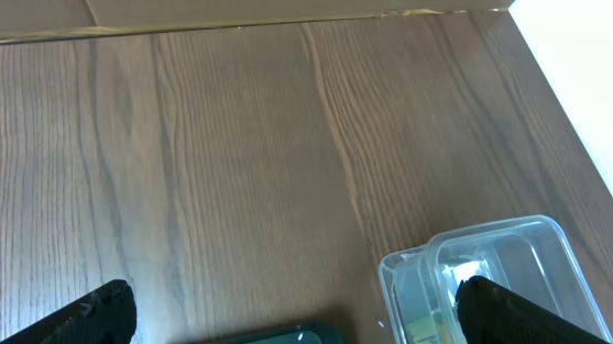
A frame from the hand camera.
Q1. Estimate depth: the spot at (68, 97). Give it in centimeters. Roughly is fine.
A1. About 38 cm.

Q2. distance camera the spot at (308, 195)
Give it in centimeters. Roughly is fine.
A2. Maybe 39 cm.

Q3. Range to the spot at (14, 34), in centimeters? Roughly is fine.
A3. That's 39 cm.

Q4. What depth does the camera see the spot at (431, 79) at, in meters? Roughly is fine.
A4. I'd estimate 0.49 m.

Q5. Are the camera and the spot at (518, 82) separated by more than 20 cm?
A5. Yep.

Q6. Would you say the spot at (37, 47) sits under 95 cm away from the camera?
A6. Yep.

